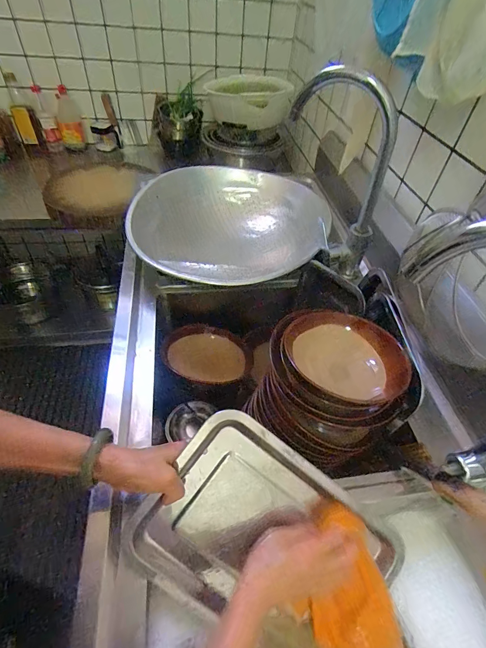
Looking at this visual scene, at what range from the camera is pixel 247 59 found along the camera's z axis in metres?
1.445

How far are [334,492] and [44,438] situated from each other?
13.40 inches

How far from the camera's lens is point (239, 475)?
1.378ft

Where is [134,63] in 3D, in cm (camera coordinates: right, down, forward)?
(-41.1, -99.0, 127.9)

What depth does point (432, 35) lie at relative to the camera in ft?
1.567

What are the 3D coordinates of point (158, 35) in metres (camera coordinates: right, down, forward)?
(-0.306, -1.043, 1.218)

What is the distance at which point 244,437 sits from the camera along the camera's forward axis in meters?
0.418

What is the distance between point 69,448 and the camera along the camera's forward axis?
1.187 feet

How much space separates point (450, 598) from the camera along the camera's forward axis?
0.420m

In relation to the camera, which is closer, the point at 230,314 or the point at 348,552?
the point at 348,552

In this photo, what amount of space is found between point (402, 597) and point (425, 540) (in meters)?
0.075

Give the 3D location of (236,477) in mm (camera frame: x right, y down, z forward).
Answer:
(-8, 191, 420)

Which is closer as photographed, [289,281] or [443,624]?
[443,624]

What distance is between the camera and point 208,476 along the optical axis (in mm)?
414

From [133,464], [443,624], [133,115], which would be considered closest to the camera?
[133,464]

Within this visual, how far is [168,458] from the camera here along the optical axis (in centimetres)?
38.5

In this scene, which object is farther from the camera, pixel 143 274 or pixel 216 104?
pixel 216 104

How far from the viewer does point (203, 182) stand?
0.991 meters

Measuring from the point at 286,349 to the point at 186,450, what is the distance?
0.185 metres

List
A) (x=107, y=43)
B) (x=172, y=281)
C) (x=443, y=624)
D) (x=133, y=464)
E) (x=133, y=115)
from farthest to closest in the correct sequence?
1. (x=133, y=115)
2. (x=107, y=43)
3. (x=172, y=281)
4. (x=443, y=624)
5. (x=133, y=464)

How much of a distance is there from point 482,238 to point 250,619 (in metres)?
0.414

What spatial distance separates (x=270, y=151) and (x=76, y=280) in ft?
3.724

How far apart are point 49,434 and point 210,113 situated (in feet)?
4.353
